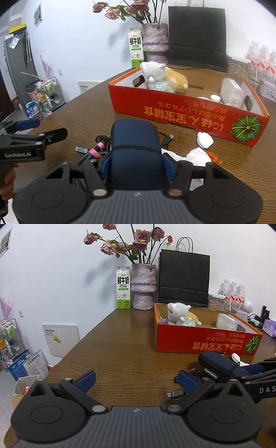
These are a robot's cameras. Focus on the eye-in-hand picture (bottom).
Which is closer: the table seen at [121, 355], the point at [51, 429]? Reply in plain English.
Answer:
Of the table seen at [121, 355] and the point at [51, 429], the one in front from the camera's view is the point at [51, 429].
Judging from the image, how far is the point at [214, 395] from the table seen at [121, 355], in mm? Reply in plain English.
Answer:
A string stretched from the point at [214, 395] to the table seen at [121, 355] would measure 236 mm.
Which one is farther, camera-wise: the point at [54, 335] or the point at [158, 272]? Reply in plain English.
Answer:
Between the point at [54, 335] and the point at [158, 272], the more distant from the lens is the point at [54, 335].
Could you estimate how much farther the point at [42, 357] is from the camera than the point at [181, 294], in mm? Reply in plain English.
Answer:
Seen from the camera, the point at [42, 357] lies further off than the point at [181, 294] by about 528 mm.
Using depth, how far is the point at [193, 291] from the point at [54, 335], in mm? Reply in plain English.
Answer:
The 3D distance between the point at [193, 291] and the point at [54, 335] comes to 1109 mm.
